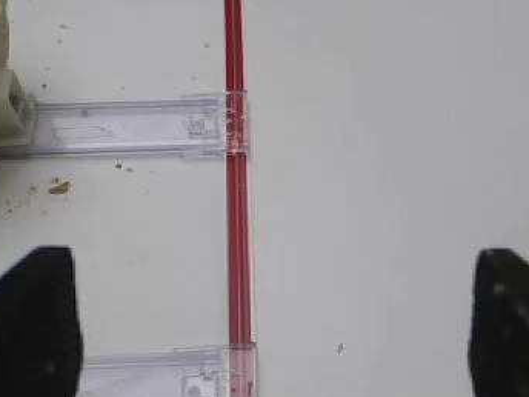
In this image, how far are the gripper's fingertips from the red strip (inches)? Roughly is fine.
Distance is 10 inches.
